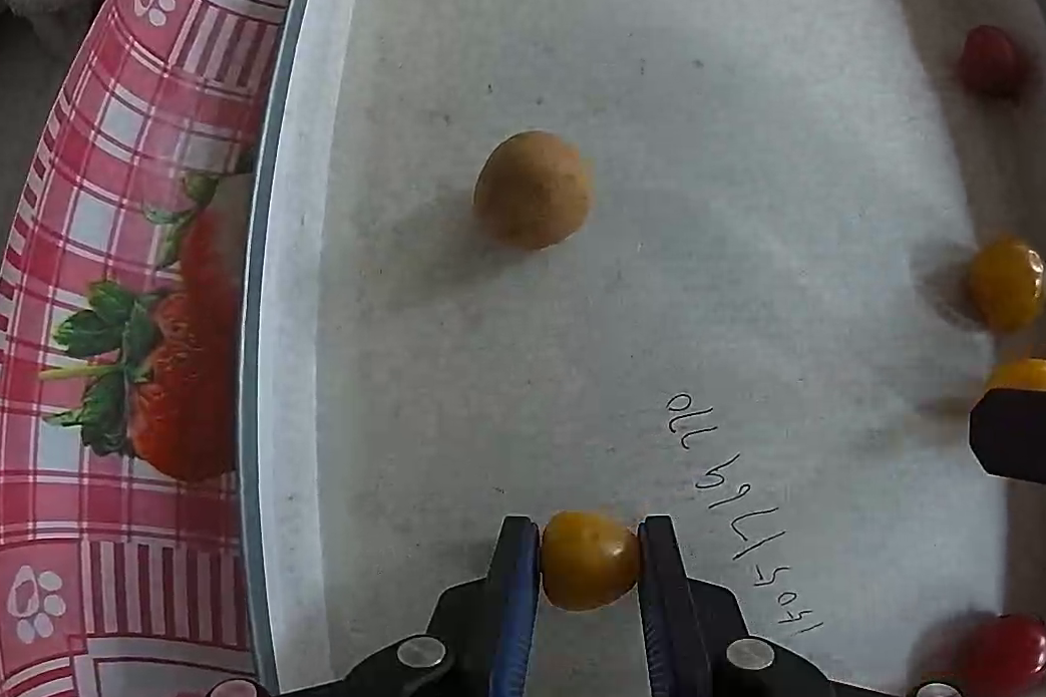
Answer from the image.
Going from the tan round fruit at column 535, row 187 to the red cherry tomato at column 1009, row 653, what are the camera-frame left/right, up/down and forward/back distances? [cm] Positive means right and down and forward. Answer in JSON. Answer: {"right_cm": 11, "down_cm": 11, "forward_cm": 0}
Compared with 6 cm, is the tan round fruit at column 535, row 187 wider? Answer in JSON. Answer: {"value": false}
